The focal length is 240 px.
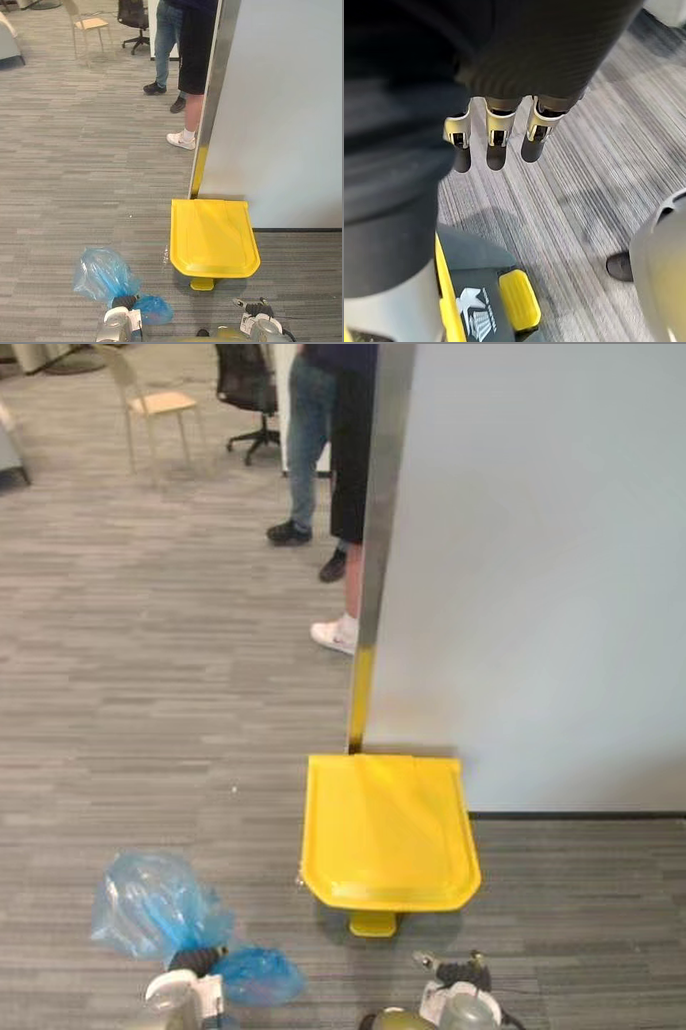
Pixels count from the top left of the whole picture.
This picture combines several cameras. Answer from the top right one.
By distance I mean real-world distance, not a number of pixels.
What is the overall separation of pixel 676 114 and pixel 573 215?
0.331m

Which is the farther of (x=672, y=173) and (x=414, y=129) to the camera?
(x=672, y=173)

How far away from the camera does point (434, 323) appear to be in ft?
0.215

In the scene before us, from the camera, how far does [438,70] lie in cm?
4.8

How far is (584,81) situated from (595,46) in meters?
0.021

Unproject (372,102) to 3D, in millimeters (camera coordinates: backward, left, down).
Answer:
(-39, 25, -12)

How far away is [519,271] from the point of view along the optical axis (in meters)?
0.558

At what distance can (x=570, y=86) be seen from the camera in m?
0.083

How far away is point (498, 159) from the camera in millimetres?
179

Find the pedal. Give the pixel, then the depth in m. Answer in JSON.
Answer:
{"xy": [519, 296], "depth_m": 0.522}

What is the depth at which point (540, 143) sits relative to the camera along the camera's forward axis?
6.63 inches

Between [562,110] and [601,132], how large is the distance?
1.825ft

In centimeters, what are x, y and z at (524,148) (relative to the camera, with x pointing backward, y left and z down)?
(-18.2, -0.7, -1.6)

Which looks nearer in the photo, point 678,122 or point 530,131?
point 530,131

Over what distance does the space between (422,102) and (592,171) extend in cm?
61.2

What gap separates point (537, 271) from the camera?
580 millimetres

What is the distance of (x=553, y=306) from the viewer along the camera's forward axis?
54.6cm

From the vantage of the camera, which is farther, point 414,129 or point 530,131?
point 530,131
